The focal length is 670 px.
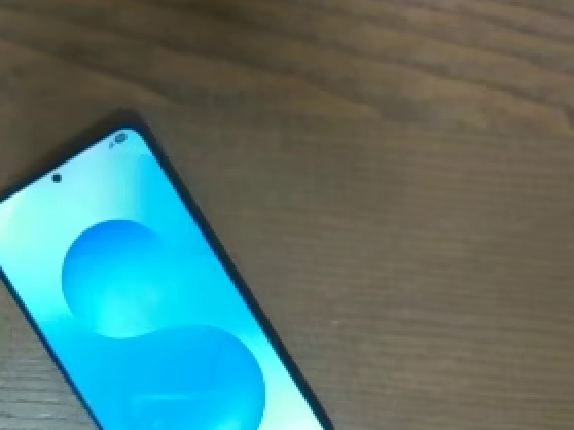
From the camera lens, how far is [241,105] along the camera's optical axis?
0.269m

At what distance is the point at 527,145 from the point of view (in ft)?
0.978

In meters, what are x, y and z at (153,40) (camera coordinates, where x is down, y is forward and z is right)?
(-0.069, 0.262, -0.053)

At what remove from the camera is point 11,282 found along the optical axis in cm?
23.3

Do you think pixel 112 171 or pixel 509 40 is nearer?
pixel 112 171

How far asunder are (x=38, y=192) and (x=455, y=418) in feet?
0.617

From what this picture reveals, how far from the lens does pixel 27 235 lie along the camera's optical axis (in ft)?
0.771

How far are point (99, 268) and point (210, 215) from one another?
49 mm

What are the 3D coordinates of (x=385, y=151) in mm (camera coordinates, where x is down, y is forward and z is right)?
(-25, 283, 38)

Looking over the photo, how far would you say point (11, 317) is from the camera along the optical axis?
0.787 feet

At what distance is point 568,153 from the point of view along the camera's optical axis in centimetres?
30.2

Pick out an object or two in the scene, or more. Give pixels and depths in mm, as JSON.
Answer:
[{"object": "phone", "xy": [157, 365], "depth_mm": 244}]

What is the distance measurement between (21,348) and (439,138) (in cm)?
18.6

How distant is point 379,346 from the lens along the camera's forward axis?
27.5 cm

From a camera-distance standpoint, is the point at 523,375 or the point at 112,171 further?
the point at 523,375

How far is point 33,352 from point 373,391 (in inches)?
5.32

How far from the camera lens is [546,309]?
294mm
